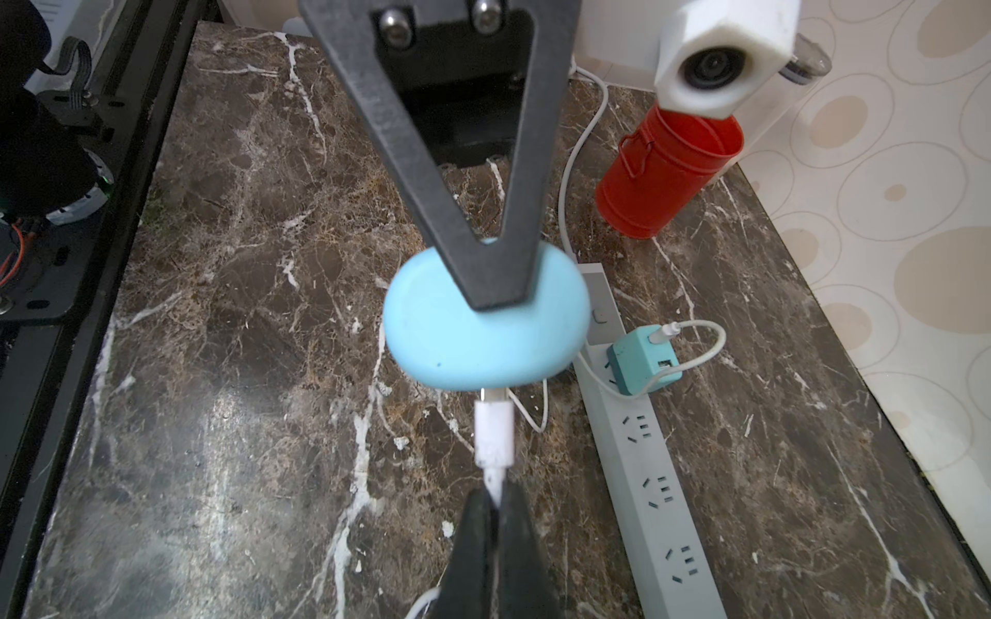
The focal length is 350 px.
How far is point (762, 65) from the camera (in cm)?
10.7
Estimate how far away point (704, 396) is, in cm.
33.5
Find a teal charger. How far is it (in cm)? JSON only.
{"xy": [638, 357], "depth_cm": 25.4}
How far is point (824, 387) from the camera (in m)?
0.380
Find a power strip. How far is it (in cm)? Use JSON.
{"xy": [672, 574], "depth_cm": 23.1}
